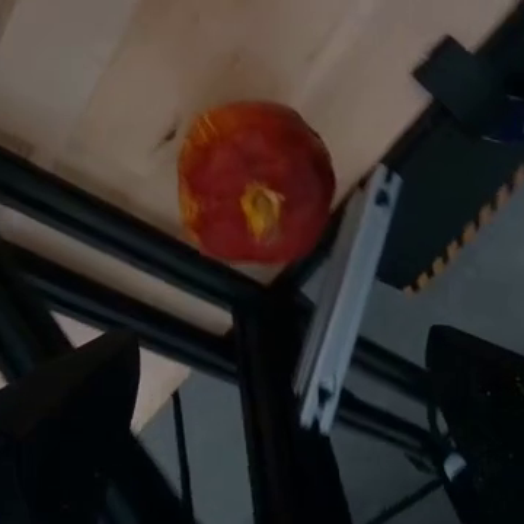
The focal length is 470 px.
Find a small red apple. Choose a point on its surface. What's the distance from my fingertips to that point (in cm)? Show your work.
Where the fingertips would meet: at (293, 348), depth ≈ 11.0 cm
Small red apple: at (256, 178), depth ≈ 19.5 cm
Ahead = object depth - fingertip depth = 19.5 - 11.0 = 8.5 cm
Right of the fingertips ≈ -0.7 cm
Down from the fingertips ≈ -5.5 cm
Total distance = sqrt(ahead^2 + right^2 + down^2) = sqrt(8.5^2 + (-0.7)^2 + (-5.5)^2) = 10.1 cm
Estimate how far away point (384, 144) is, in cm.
27.6
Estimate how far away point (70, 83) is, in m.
0.238
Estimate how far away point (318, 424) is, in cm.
23.5
